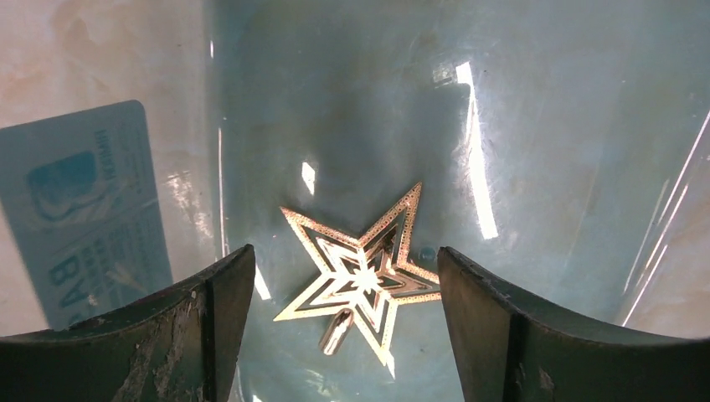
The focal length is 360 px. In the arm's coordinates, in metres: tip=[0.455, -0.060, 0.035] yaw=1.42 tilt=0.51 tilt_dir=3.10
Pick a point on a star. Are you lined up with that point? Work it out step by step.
Star: pixel (368, 280)
Spot straight below the gripper: (347, 239)
Error right in the picture ≈ 0.009 m
Error up in the picture ≈ -0.021 m
Picture right, in the arm's axes = (cos(yaw), sin(yaw)) = (cos(1.42), sin(1.42)) = (0.150, 0.989)
Picture up, in the arm's axes = (-sin(yaw), cos(yaw)) = (-0.989, 0.150)
Move = error right · picture right + error up · picture up = 0.009 · (0.150, 0.989) + (-0.021) · (-0.989, 0.150) = (0.022, 0.006) m
Target = tip + move = (0.455, -0.060) + (0.022, 0.006) = (0.477, -0.054) m
Length of the move = √(0.022² + 0.006²) = 0.023 m
Lined up (within 0.02 m)? 0.023 ≥ 0.02, so no
